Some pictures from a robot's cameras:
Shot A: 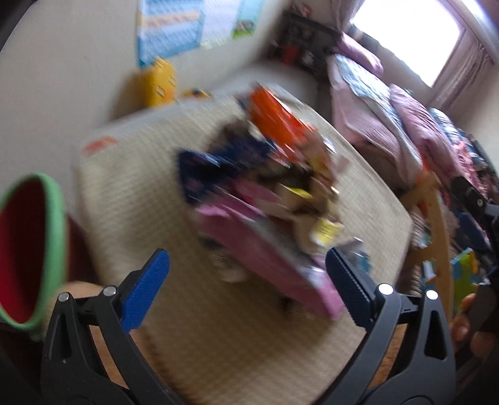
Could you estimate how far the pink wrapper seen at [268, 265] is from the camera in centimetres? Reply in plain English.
Maybe 15.5 cm.
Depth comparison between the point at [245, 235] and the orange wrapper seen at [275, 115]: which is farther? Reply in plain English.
The orange wrapper seen at [275, 115].
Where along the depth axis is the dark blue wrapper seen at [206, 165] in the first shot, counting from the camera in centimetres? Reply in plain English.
Somewhere near 20.1 cm.
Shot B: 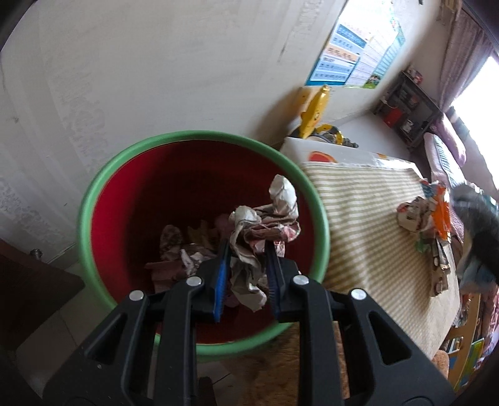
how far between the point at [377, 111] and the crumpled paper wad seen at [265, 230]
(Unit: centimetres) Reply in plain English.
Just about 261.5 cm.
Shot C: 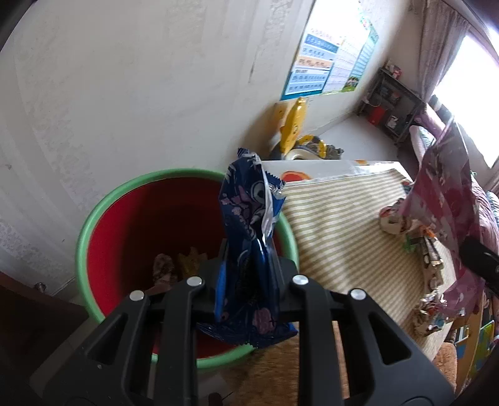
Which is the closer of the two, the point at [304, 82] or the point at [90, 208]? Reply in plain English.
The point at [90, 208] is nearer.
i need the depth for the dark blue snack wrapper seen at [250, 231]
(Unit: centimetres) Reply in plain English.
Estimated at 10.2 cm.
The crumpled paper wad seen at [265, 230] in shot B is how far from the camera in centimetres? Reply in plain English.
Estimated at 10.3 cm.
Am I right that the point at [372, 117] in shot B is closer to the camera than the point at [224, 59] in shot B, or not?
no
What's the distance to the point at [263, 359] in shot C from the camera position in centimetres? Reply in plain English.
About 12.4 cm.
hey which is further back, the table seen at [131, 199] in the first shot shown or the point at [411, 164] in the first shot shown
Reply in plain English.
The farther one is the point at [411, 164] in the first shot shown.
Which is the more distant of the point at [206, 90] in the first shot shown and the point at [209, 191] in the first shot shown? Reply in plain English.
The point at [206, 90] in the first shot shown is deeper.
